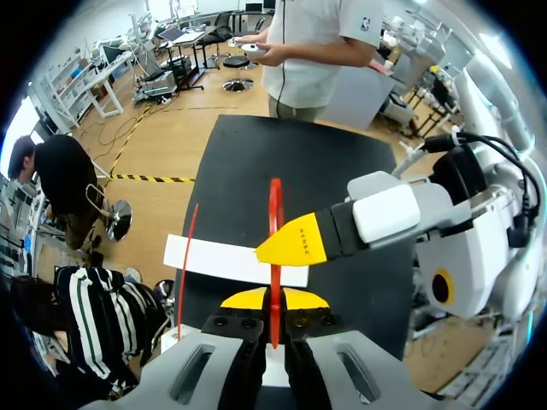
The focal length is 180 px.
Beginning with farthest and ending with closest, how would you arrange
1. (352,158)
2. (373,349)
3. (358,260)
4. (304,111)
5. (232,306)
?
1. (304,111)
2. (352,158)
3. (358,260)
4. (232,306)
5. (373,349)

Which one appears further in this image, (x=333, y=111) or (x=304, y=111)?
(x=333, y=111)

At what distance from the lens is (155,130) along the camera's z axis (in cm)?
147.0

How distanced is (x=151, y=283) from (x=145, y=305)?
0.55 meters

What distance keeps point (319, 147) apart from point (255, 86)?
6.067 feet

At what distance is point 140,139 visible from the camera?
141.8cm

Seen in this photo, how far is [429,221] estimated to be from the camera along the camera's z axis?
0.07 metres

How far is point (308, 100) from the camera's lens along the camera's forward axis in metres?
0.59

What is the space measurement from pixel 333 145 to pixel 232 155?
0.34 m

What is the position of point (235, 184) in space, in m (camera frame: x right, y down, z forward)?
(-0.114, -0.074, 0.482)

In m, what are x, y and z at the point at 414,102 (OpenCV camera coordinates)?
(2.284, -1.824, 1.953)

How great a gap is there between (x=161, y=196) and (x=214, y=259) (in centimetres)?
125.1

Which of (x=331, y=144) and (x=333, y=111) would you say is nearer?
(x=331, y=144)

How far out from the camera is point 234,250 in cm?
31.5

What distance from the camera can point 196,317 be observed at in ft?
1.15

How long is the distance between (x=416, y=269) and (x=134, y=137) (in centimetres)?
283.8

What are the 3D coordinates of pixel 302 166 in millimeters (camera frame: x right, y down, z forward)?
(73, -130, 523)

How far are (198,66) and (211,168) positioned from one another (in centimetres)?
273.6

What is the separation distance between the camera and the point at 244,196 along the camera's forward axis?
47.2cm

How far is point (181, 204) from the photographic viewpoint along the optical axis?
48.47 inches

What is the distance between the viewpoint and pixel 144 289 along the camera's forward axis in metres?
0.65

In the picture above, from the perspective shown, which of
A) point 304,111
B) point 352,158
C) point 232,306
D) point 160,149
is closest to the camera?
point 232,306

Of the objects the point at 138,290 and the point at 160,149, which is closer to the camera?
the point at 138,290
